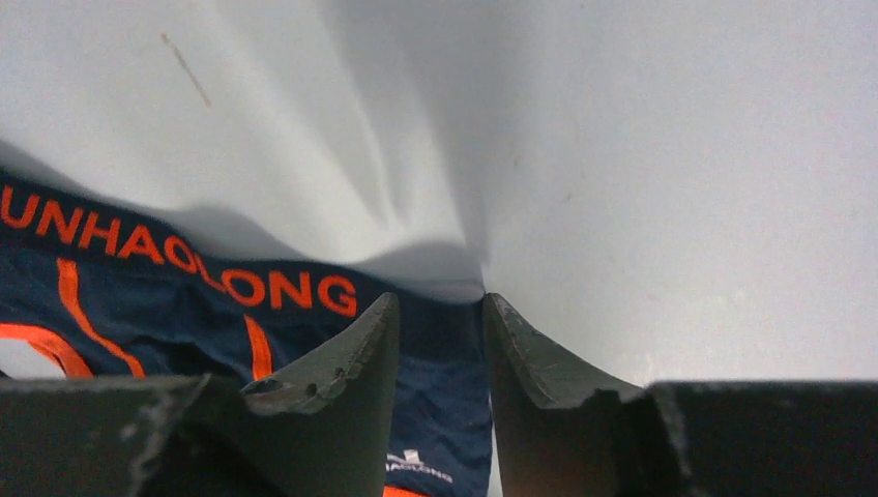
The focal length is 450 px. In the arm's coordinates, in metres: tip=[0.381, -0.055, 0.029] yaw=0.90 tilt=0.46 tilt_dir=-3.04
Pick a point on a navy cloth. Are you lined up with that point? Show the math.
Navy cloth: pixel (98, 266)
Spot straight below the gripper: (458, 270)
Gap right in the image ≈ -0.169 m
Gap up in the image ≈ -0.022 m
Image right, in the arm's axes = (cos(yaw), sin(yaw)) = (cos(0.90), sin(0.90)) = (0.622, 0.783)
Image up, in the arm's axes = (-sin(yaw), cos(yaw)) = (-0.783, 0.622)
Move = gap right · image right + gap up · image up = -0.169 · (0.622, 0.783) + (-0.022) · (-0.783, 0.622) = (-0.088, -0.146) m
Goal = tip + move = (0.381, -0.055) + (-0.088, -0.146) = (0.293, -0.201) m
Length of the move = √((-0.088)² + (-0.146)²) = 0.170 m
Lined up (within 0.02 m)? 0.170 ≥ 0.02, so no
